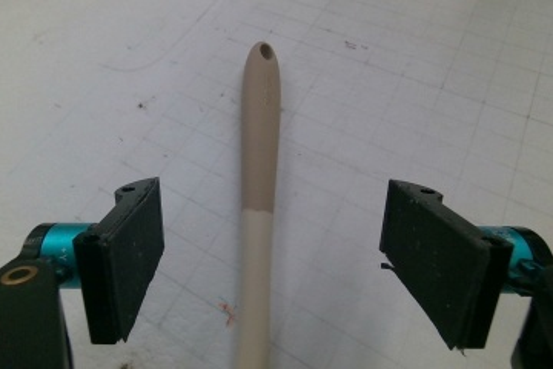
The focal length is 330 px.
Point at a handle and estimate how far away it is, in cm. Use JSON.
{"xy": [260, 139], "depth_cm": 18.4}
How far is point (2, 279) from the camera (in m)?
0.064
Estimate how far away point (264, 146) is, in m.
0.183
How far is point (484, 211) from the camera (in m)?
0.166
